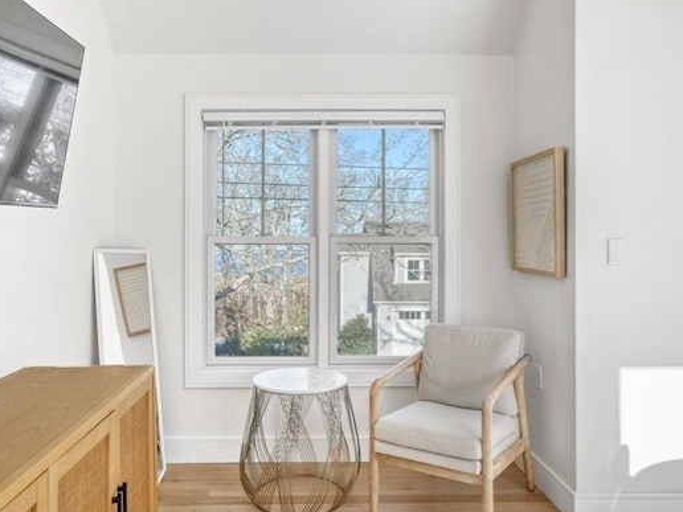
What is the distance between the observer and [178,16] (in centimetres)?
274

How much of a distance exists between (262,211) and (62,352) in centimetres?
133

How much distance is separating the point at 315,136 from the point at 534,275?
4.88ft

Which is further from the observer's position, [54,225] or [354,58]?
[354,58]

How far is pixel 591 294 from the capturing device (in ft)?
7.77

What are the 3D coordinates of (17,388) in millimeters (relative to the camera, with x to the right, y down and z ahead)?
(-1010, 413, 1555)

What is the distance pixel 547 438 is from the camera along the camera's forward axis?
2638 mm

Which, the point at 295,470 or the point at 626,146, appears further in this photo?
the point at 295,470

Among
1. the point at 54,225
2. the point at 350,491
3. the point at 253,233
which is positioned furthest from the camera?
the point at 253,233

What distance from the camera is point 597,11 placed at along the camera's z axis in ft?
7.67

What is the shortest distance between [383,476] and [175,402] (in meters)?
1.26

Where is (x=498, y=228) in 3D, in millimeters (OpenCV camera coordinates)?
(926, -165, 3040)

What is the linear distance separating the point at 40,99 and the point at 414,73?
2.00 metres

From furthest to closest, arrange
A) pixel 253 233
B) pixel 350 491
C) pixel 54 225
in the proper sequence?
pixel 253 233 > pixel 350 491 > pixel 54 225

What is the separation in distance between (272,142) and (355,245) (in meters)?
0.81

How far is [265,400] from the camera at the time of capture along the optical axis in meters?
2.62

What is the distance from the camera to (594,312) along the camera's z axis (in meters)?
2.37

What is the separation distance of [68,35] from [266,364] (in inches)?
78.7

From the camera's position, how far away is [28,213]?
1.99m

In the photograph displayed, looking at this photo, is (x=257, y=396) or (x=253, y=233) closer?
(x=257, y=396)

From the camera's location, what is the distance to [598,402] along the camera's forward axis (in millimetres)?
2374

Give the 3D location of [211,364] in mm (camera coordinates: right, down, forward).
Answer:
(-792, 658, 3061)

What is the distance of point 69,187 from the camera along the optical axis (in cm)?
236
